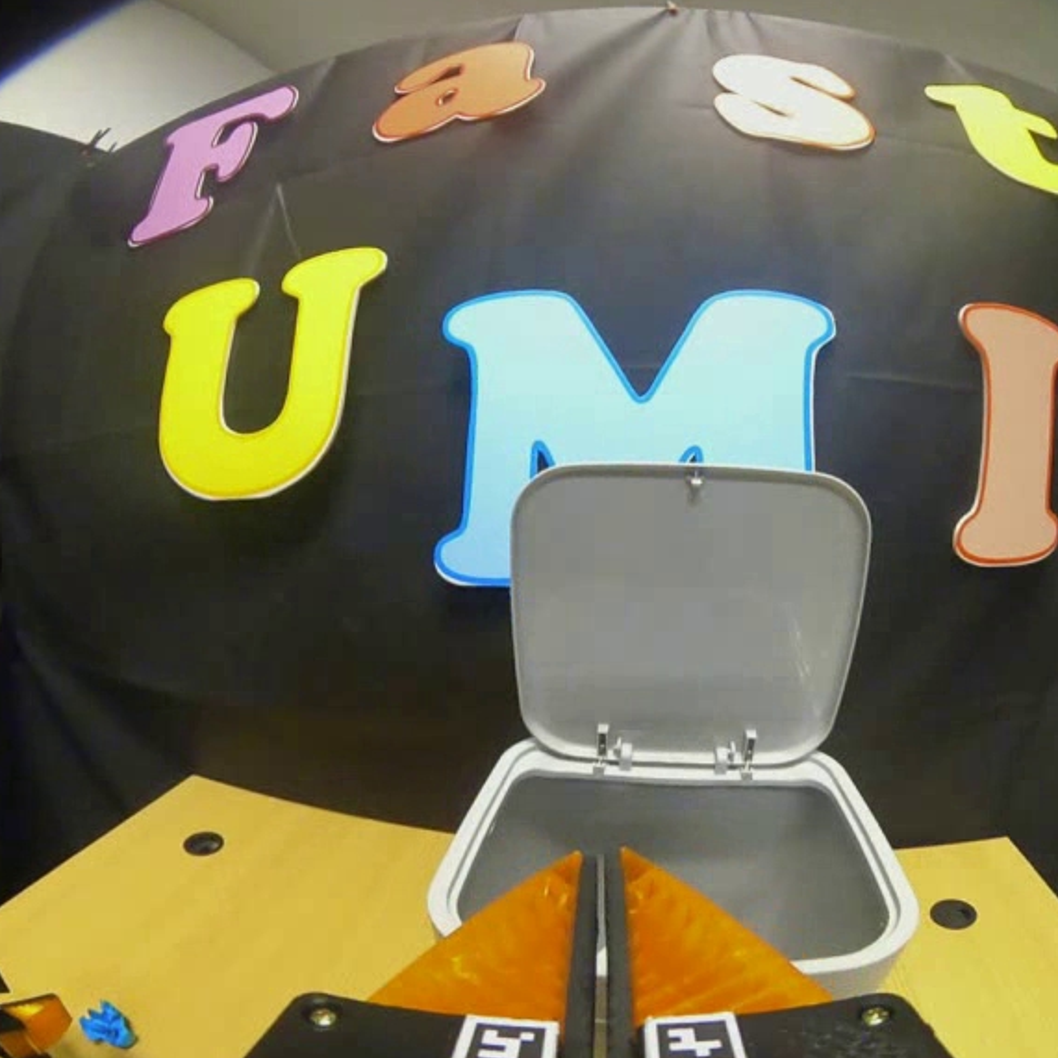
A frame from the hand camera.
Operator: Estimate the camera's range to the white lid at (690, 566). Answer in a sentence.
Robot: Seen from the camera, the white lid at (690, 566) lies at a depth of 30 centimetres.
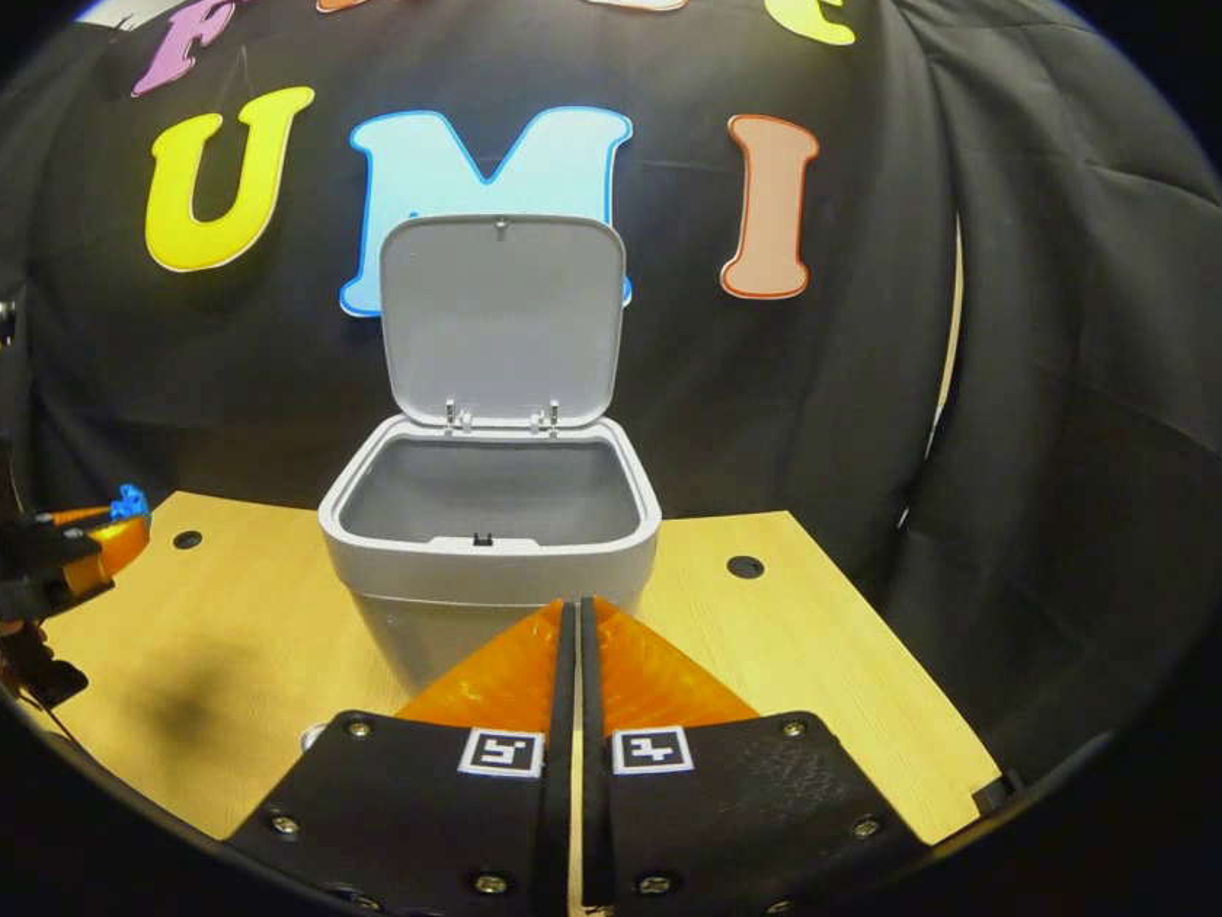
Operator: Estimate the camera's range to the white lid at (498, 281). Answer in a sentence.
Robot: Seen from the camera, the white lid at (498, 281) lies at a depth of 34 centimetres.
